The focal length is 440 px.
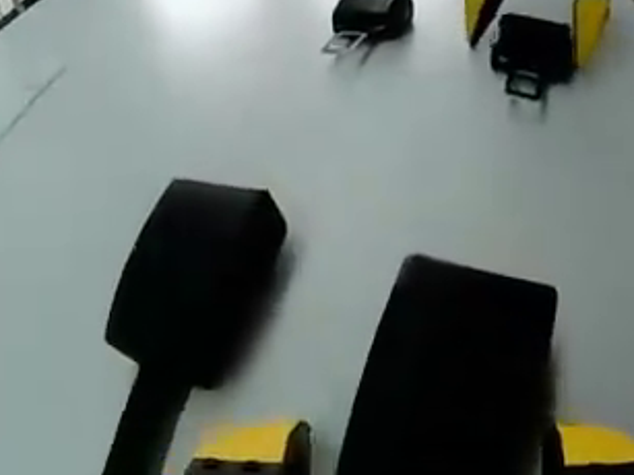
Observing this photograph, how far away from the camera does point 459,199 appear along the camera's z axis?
0.177 m

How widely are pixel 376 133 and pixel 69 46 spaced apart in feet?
1.346

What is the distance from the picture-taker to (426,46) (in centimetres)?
26.0

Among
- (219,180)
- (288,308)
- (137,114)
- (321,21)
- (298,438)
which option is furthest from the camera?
(321,21)

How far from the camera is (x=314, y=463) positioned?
125 millimetres

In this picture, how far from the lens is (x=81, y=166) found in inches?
9.71

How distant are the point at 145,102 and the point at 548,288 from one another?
0.272m

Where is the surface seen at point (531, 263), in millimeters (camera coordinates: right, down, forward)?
(81, 11, 151)

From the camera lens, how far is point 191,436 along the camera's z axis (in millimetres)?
137

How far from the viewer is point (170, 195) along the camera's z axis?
0.164 meters

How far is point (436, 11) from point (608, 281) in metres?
0.250

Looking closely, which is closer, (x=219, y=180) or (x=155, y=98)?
(x=219, y=180)

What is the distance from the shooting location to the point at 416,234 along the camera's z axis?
170 millimetres

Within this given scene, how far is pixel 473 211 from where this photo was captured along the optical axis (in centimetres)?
17.1

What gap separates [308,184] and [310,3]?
0.224m

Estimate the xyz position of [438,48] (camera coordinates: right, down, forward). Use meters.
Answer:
(0.075, -0.124, 0.256)

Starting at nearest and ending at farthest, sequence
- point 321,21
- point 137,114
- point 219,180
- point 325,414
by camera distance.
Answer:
point 325,414 < point 219,180 < point 137,114 < point 321,21

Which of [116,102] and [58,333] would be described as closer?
[58,333]

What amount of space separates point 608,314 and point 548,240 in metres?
0.040

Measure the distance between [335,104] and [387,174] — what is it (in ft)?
0.210

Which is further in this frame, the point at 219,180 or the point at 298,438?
the point at 219,180

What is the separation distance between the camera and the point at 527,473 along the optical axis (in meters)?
0.107

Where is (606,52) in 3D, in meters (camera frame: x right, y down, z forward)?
(0.196, -0.130, 0.234)
